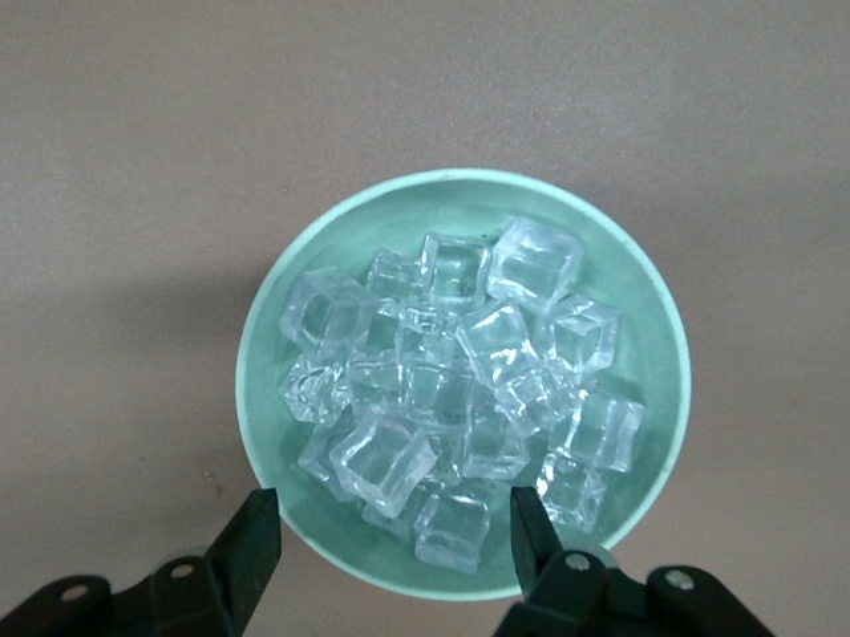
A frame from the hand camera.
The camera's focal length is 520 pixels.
Looking across the image horizontally, which side of the green bowl @ (473, 202) are the gripper fingers on?
Answer: left
Would you say the claw sits to the left of the ice @ (535, 258)?
Answer: Yes
